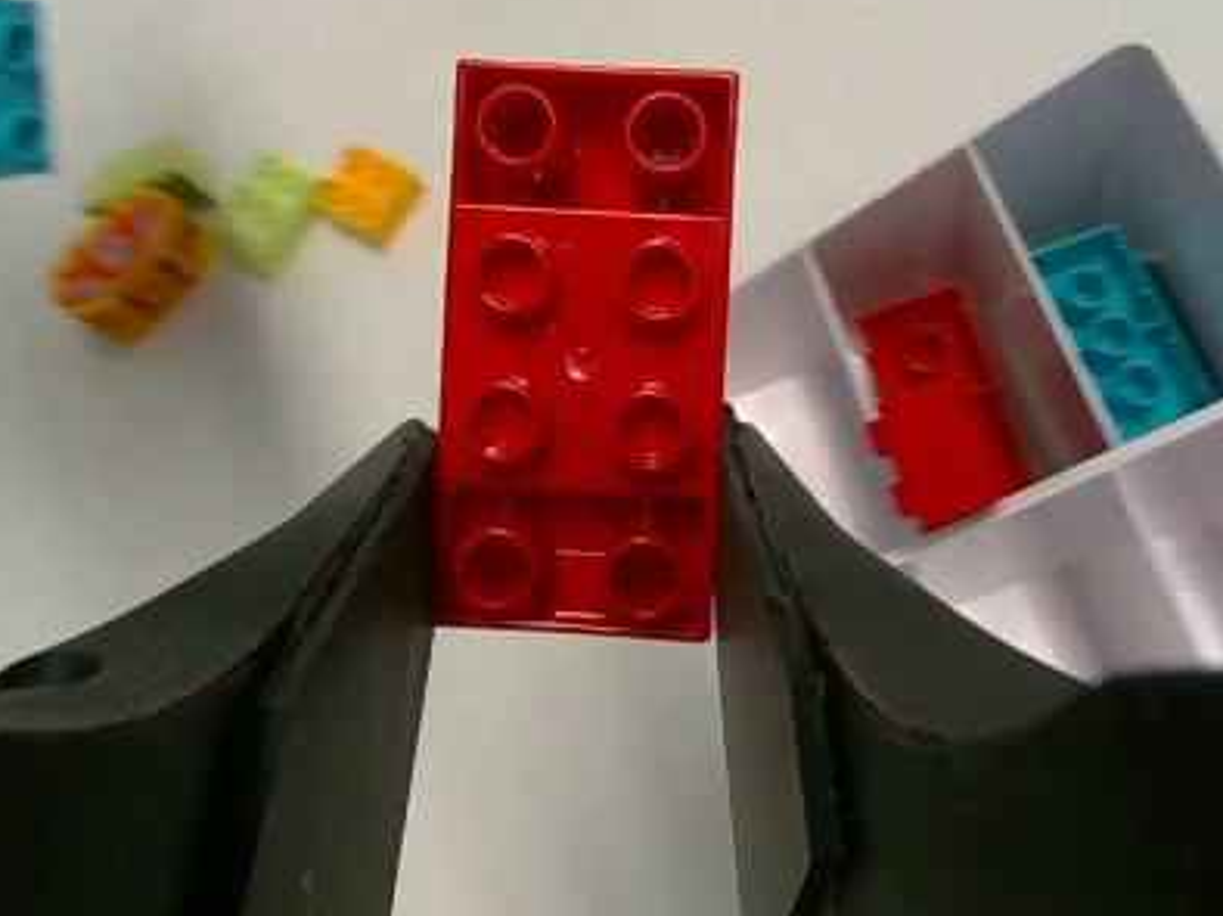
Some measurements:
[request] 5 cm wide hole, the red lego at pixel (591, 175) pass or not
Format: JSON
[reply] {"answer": true}
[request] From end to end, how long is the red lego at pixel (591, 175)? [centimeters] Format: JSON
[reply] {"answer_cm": 6.1}
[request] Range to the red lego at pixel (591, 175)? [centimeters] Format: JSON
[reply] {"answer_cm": 13.5}
